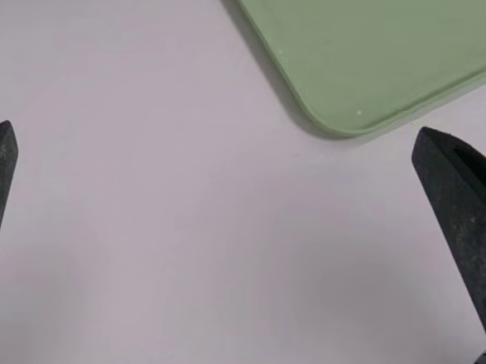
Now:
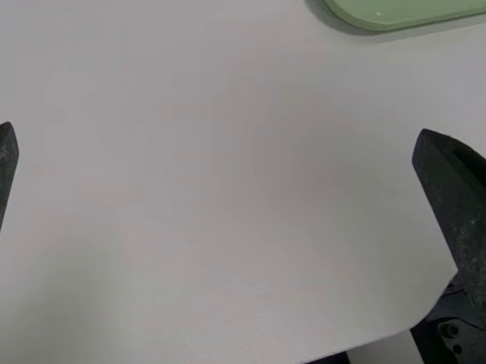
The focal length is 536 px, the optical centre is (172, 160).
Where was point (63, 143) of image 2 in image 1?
[90, 318]
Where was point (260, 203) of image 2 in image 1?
[278, 339]
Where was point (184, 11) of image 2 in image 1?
[172, 151]
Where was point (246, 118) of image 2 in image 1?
[250, 254]
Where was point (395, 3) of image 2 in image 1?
[371, 96]
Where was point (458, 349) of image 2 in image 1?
out of view
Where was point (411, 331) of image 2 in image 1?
out of view
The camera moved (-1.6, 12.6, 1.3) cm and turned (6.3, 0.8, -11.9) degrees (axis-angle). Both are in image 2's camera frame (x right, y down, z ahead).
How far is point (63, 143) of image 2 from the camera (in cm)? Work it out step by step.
In image 1: (90, 318)
Lens distortion: small
With the camera's turn undone = (90, 318) rotated by (-6.3, -0.8, 11.9) degrees = (41, 362)
Disparity in y = 362 - 143 = 219 px
Pixels from centre = 362 - 160 = 202 px
Depth = (focal length * move down - pixels from centre * move ahead) / disparity = (536 * 12.6 - 202 * 1.3) / 219 = (6753.6 - 262.6) / 219 = 6491 / 219 = 29.6 cm
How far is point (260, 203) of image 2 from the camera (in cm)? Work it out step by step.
In image 1: (278, 339)
Lens distortion: small
With the camera's turn undone = (278, 339) rotated by (-6.3, -0.8, 11.9) degrees = (228, 425)
Disparity in y = 425 - 203 = 222 px
Pixels from centre = 425 - 160 = 265 px
Depth = (focal length * move down - pixels from centre * move ahead) / disparity = (536 * 12.6 - 265 * 1.3) / 222 = (6753.6 - 344.5) / 222 = 6409.1 / 222 = 28.9 cm
